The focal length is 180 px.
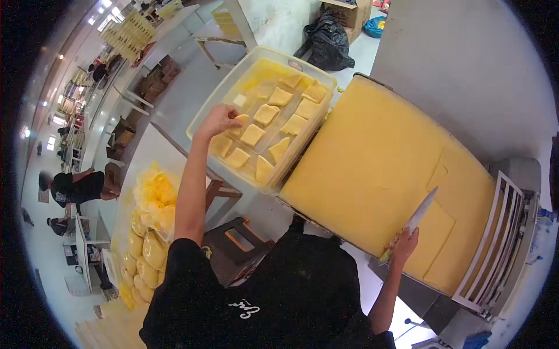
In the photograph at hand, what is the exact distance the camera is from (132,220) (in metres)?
0.745

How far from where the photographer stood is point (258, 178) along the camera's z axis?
45.9 centimetres

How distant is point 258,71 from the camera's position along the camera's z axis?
0.514 metres

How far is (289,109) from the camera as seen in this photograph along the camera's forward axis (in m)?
0.491

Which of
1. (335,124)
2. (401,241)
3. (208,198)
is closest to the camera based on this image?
(401,241)

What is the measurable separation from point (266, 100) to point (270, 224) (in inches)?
44.86

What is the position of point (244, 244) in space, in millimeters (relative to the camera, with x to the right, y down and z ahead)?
(-293, 434, 1047)

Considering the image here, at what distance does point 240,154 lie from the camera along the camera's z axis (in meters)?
0.478

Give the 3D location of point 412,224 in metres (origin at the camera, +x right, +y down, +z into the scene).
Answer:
(0.334, 0.134, 0.398)

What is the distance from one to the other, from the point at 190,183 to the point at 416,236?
589mm

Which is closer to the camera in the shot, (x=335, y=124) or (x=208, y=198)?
(x=335, y=124)

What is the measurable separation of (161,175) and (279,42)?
135.9 centimetres

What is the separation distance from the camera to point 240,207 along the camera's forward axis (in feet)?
4.740

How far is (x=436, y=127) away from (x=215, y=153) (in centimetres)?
73.2

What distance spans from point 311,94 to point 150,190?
80.1 cm

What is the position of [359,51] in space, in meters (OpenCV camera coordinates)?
(0.728, -1.328, 1.479)

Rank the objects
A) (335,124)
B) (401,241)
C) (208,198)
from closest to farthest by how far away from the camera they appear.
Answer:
(401,241)
(335,124)
(208,198)

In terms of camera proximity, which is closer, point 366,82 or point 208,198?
point 366,82

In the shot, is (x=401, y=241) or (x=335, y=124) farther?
(x=335, y=124)

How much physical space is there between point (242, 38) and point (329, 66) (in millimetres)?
863

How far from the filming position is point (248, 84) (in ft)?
1.681

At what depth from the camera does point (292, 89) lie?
0.495m

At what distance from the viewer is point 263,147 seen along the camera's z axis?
19.34 inches
